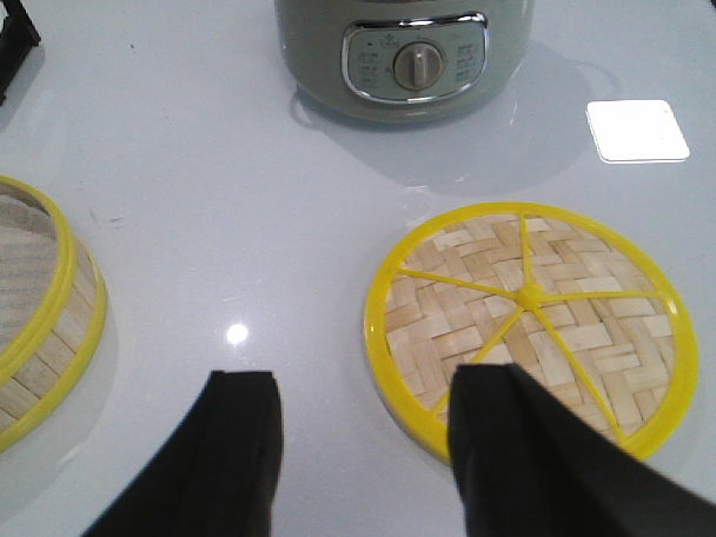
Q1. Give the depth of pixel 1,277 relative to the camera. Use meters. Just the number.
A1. 0.432

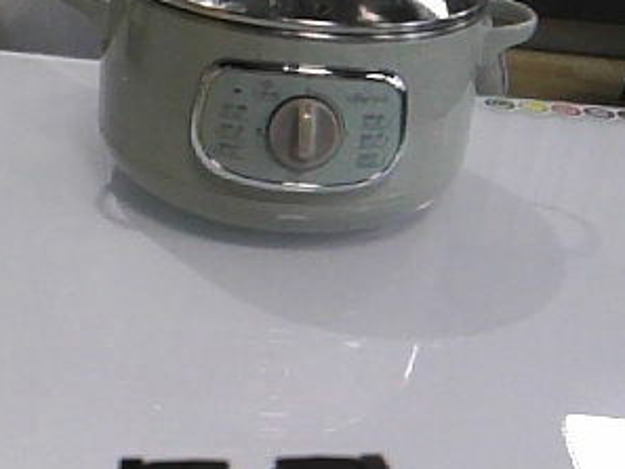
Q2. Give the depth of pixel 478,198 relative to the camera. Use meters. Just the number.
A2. 0.728

